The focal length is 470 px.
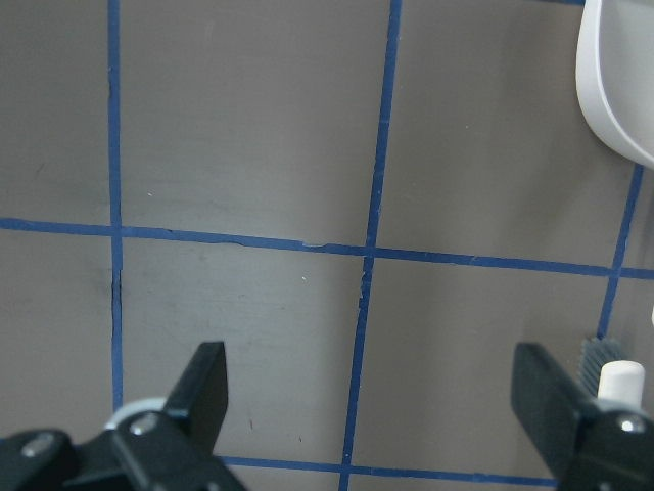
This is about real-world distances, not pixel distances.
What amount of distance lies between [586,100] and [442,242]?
0.173 meters

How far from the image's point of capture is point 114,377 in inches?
18.05

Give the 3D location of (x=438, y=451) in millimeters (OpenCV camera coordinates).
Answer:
(107, 207, 472)

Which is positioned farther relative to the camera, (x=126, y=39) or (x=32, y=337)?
(x=32, y=337)

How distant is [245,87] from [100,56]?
12.9 cm

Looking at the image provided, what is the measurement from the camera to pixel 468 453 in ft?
1.550

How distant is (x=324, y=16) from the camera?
0.404 metres

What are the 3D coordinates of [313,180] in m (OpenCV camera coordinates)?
(-0.017, -0.058, 0.428)

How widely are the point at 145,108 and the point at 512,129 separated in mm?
329

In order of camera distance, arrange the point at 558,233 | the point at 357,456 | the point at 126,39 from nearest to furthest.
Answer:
the point at 126,39 < the point at 558,233 < the point at 357,456

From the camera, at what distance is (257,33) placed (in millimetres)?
406

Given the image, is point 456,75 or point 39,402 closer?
point 456,75

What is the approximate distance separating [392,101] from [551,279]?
0.736 ft

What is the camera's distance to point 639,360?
46.1 centimetres

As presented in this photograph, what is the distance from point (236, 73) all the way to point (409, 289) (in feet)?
0.823

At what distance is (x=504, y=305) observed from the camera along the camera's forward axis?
452 mm

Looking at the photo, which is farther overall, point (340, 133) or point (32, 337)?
point (32, 337)

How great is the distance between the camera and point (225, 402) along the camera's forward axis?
13.2 centimetres

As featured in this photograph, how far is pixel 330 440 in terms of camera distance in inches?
18.47

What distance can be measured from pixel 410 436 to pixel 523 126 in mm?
315

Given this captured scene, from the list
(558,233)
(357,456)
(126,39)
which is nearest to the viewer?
(126,39)

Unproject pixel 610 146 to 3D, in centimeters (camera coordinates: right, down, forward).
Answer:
(25.0, -8.7, 42.3)

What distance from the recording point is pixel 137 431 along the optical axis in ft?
0.304
